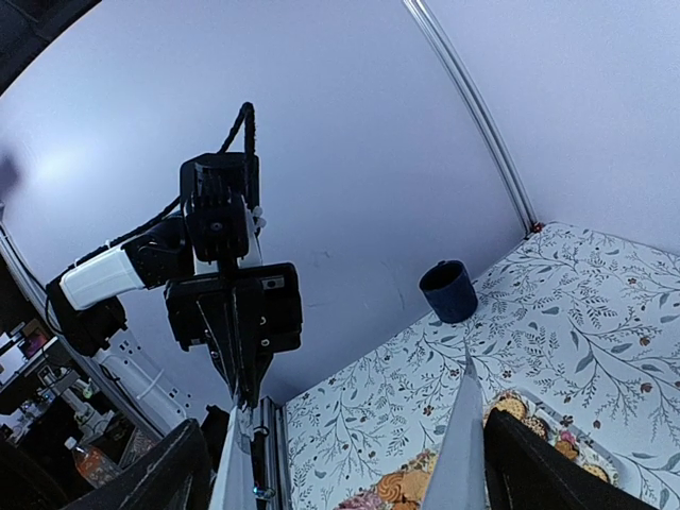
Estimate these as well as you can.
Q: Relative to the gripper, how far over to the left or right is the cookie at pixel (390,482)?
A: Should be 2.3 in to the right.
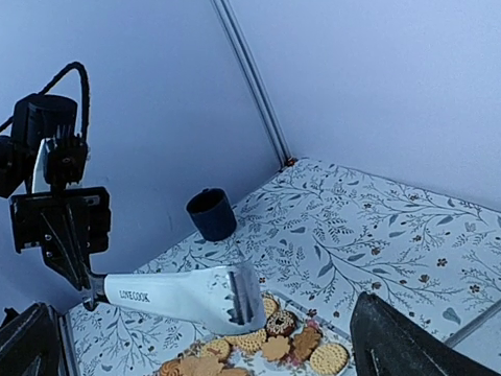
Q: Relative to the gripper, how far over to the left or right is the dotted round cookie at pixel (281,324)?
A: Should be 4.5 in to the right.
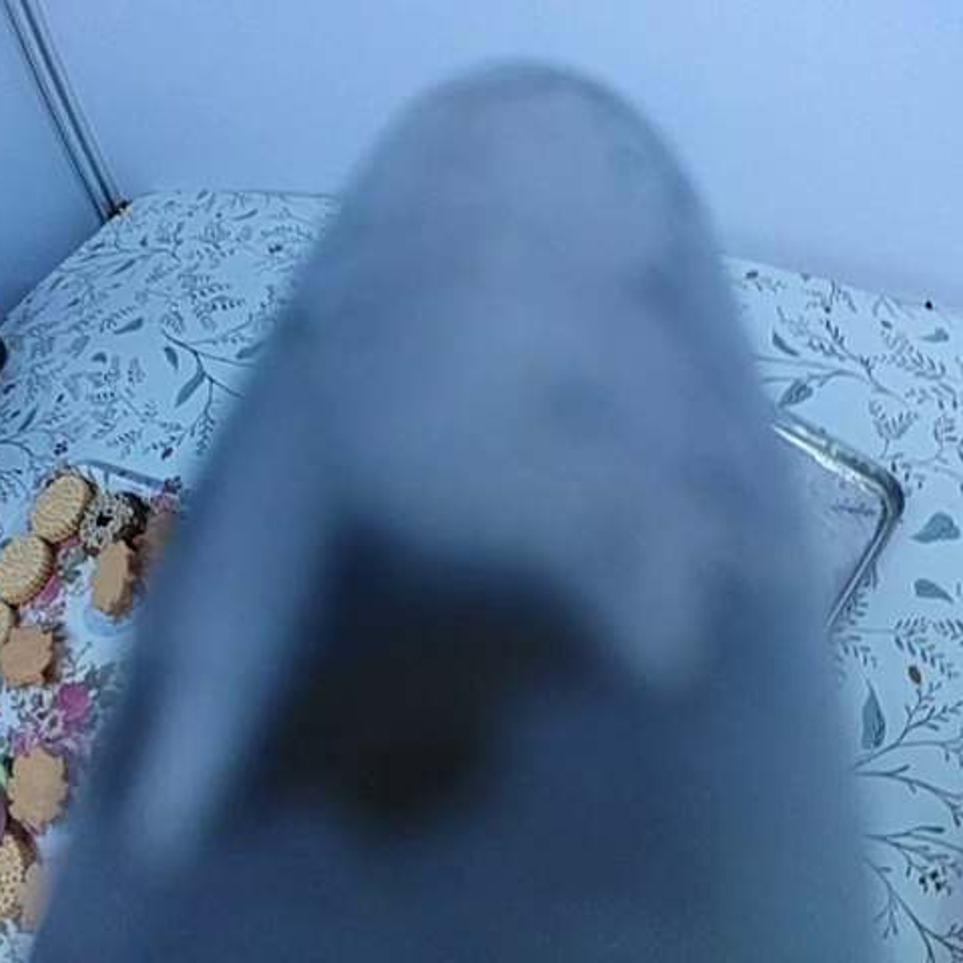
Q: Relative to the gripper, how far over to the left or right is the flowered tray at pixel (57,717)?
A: Should be 9.9 in to the left.
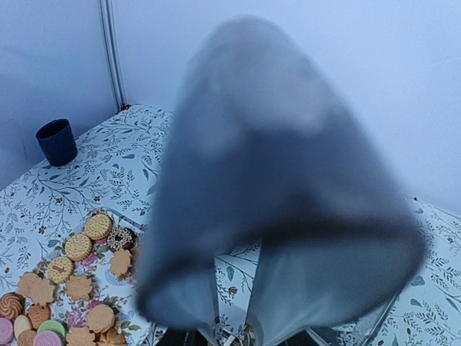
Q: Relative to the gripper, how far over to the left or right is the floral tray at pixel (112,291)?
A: Should be 6.4 in to the left.
